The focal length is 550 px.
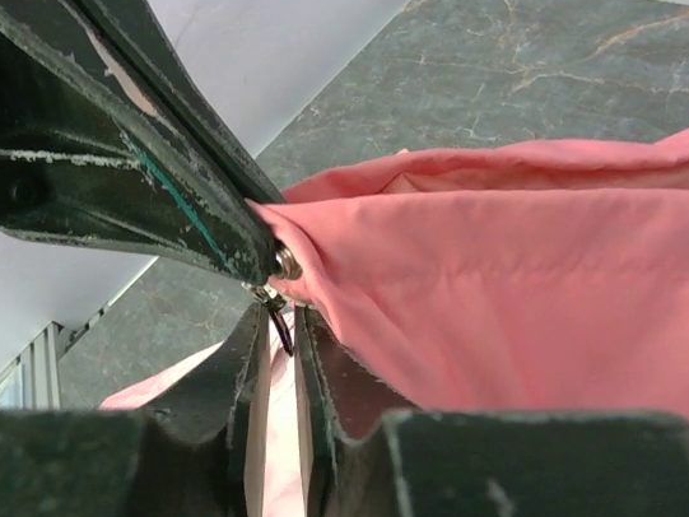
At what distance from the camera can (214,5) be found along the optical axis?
0.639m

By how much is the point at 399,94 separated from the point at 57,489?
59.1 cm

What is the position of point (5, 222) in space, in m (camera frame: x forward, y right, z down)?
(0.133, -0.087, -0.009)

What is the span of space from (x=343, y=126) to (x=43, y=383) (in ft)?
1.642

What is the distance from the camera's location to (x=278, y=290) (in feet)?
0.420

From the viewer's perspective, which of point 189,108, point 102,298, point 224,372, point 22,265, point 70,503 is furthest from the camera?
point 102,298

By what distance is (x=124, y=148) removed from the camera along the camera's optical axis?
0.115 meters

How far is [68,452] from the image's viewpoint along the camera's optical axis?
0.032 m

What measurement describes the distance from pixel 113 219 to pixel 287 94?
25.38 inches

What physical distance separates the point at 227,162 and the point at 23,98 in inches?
2.18

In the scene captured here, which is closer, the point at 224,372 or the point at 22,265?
the point at 224,372

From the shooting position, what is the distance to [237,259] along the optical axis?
0.119 metres

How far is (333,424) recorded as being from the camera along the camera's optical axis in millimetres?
72

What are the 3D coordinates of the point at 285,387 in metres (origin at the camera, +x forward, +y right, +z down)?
(0.428, -0.047, 0.101)

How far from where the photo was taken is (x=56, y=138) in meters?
0.124

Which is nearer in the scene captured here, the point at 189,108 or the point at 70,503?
the point at 70,503

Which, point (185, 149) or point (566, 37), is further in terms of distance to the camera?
point (566, 37)

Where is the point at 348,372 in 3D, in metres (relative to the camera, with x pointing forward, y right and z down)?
(0.096, 0.000, 0.020)

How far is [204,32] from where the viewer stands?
64.9cm

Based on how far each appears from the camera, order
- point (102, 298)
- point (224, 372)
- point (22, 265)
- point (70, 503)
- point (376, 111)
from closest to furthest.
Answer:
1. point (70, 503)
2. point (224, 372)
3. point (376, 111)
4. point (22, 265)
5. point (102, 298)

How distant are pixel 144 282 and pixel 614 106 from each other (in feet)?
1.751

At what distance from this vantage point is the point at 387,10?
744mm

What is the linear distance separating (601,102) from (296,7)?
404 millimetres
